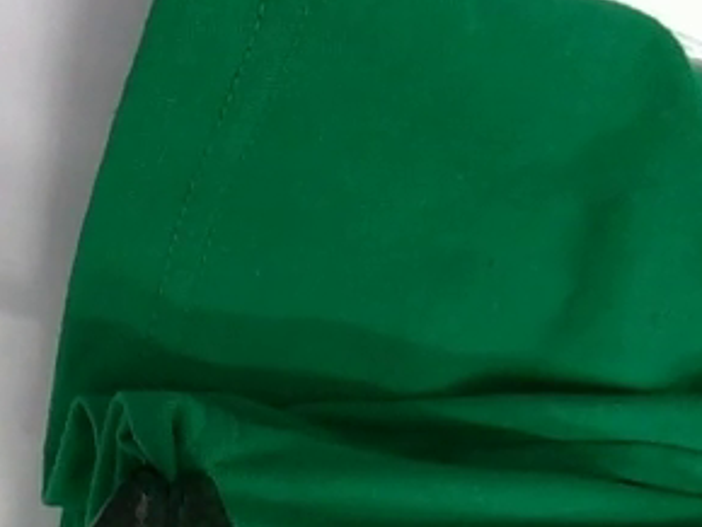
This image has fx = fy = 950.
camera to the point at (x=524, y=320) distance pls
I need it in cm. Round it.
18 cm.
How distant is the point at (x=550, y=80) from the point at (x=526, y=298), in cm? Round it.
4 cm.
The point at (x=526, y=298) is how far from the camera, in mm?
179 mm.
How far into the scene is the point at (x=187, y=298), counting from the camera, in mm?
162 mm.
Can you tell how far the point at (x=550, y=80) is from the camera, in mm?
163 mm.
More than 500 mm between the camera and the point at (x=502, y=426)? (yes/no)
No.
